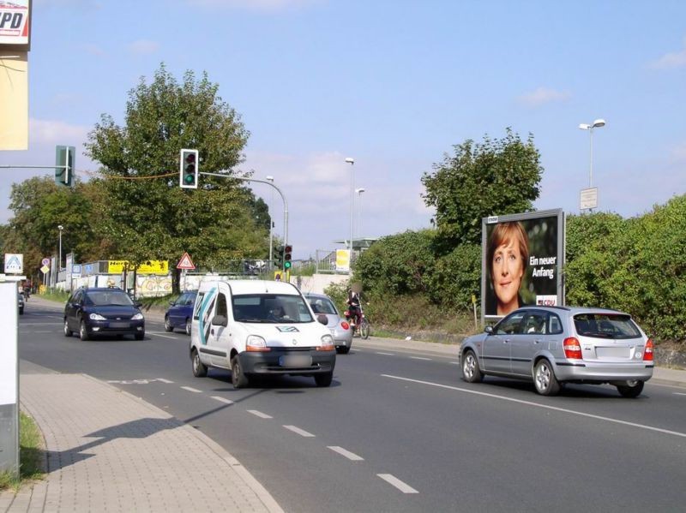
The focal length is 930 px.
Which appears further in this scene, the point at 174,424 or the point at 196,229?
the point at 196,229

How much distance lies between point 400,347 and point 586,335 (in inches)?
584

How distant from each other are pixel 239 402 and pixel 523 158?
2130cm

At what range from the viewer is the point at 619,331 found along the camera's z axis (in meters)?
15.8

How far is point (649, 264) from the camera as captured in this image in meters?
23.2

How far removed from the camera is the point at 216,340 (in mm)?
17141

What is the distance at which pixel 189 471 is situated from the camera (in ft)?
27.8

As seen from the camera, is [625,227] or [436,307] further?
[436,307]

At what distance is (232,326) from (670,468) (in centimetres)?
883

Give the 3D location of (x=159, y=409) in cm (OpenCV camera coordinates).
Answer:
(-254, 212, 1282)

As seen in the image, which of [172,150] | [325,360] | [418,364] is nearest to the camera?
[325,360]

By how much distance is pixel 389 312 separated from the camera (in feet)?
123

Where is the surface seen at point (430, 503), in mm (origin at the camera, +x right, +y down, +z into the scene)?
(730, 2072, 7781)

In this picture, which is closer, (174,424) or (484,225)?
(174,424)

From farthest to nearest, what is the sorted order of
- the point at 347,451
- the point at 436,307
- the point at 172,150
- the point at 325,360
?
the point at 172,150
the point at 436,307
the point at 325,360
the point at 347,451

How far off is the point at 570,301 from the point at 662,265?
404 cm

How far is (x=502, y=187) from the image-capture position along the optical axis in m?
33.3

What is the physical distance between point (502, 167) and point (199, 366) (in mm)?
18009

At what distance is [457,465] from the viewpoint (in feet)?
31.1

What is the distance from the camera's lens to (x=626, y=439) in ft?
37.0

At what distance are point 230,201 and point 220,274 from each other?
504 cm

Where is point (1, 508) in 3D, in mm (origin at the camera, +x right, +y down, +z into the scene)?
(-2494, 1840, 6770)

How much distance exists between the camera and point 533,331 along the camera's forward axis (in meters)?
16.4
